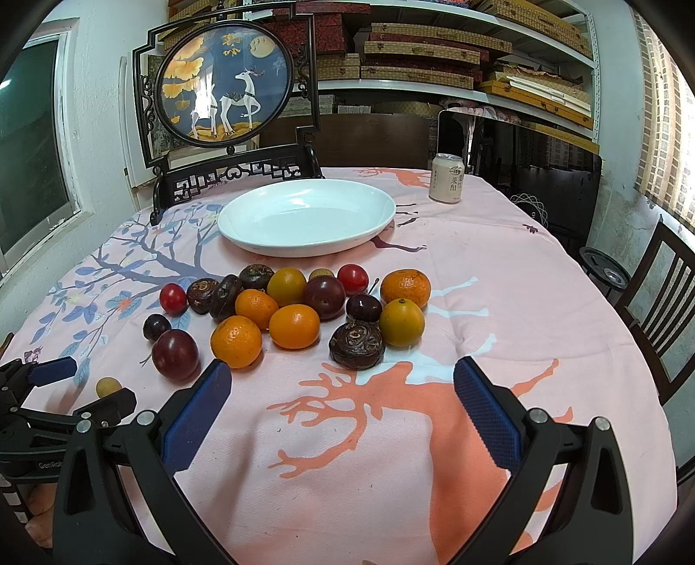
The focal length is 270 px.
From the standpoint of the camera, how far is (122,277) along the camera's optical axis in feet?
0.97

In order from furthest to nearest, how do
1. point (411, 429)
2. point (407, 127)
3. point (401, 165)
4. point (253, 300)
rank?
1. point (401, 165)
2. point (407, 127)
3. point (253, 300)
4. point (411, 429)

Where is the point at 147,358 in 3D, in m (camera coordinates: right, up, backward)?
(-0.181, -0.068, -0.191)

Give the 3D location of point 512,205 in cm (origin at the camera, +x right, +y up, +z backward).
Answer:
(35.5, 16.4, -46.3)

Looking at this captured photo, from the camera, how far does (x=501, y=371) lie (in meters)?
0.18

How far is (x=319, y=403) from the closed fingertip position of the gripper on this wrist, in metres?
0.06

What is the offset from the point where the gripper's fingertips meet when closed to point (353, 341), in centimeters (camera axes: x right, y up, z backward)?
(0.6, -0.5, -6.1)

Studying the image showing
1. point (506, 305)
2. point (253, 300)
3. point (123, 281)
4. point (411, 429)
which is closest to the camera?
point (411, 429)

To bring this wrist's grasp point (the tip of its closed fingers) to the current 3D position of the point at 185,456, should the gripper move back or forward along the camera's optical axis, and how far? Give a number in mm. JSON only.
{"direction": "back", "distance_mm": 69}

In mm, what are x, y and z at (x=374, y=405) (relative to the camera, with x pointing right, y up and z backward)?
(21, -80, -164)

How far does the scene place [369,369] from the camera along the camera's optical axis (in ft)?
0.63

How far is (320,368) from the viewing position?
0.19 meters

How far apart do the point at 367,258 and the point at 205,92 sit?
49.2cm

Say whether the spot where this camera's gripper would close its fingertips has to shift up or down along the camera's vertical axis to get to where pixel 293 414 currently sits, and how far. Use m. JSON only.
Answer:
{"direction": "down", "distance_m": 0.048}

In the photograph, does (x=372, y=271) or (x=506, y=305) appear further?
(x=372, y=271)

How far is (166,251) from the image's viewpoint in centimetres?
34.9

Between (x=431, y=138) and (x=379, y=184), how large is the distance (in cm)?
74.8

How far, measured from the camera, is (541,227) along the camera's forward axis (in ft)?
1.21

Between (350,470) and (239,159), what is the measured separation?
1.919 feet

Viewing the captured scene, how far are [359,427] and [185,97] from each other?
2.062 ft

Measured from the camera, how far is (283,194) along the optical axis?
1.487ft

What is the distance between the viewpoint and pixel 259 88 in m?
0.43

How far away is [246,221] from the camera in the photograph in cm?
38.8

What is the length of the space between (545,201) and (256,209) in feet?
4.60

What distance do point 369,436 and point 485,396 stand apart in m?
0.09

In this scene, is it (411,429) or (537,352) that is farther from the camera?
(537,352)

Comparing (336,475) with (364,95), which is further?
(364,95)
